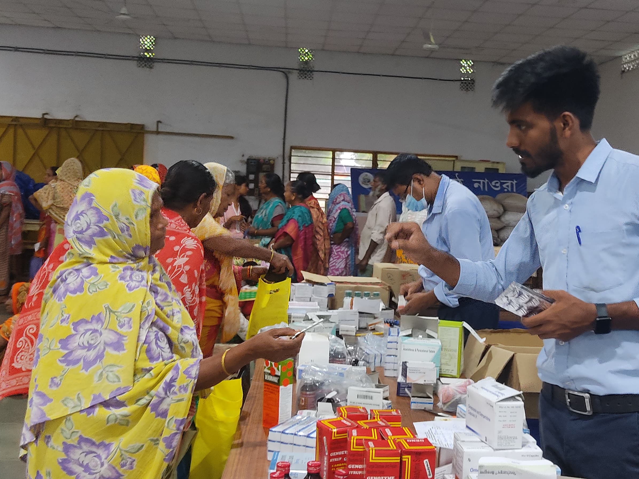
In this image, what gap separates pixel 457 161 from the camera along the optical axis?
11.2m

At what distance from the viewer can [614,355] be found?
56.7 inches

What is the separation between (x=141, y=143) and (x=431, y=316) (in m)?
9.31

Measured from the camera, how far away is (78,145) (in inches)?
453

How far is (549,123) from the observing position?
5.06ft

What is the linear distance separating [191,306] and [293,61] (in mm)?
9870

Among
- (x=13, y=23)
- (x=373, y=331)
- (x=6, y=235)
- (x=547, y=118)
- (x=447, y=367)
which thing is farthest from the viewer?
(x=13, y=23)

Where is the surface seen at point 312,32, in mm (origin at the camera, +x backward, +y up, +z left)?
(-10415, 3281, 101)

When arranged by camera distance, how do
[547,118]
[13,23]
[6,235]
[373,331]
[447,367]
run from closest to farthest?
[547,118]
[447,367]
[373,331]
[6,235]
[13,23]

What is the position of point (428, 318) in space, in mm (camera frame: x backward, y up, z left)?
(-2398, -297, -409)

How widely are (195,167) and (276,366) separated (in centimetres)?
104

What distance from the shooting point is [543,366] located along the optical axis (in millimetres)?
1609

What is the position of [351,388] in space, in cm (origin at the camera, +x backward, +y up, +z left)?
(-198, -45, -10)

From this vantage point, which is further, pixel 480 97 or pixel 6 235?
pixel 480 97

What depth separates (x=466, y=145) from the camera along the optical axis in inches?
473

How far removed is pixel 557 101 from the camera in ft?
5.01

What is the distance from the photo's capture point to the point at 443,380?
2.17 metres

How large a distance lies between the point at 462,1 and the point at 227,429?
7.30 meters

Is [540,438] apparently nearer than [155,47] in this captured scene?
Yes

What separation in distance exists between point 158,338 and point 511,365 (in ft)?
4.16

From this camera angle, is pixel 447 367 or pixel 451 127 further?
pixel 451 127

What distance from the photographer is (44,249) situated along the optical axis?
8.72 meters

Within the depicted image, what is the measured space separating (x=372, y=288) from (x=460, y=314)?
75cm
